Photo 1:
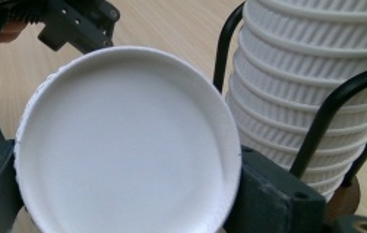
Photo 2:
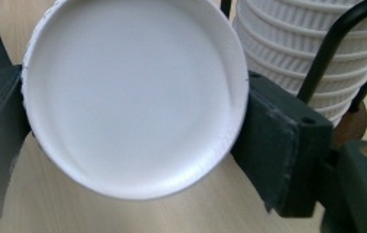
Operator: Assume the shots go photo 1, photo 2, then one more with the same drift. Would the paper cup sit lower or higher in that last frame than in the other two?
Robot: Higher
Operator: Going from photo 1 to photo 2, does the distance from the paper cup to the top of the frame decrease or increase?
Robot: Decrease
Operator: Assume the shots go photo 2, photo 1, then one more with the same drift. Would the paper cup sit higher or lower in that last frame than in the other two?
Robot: Lower
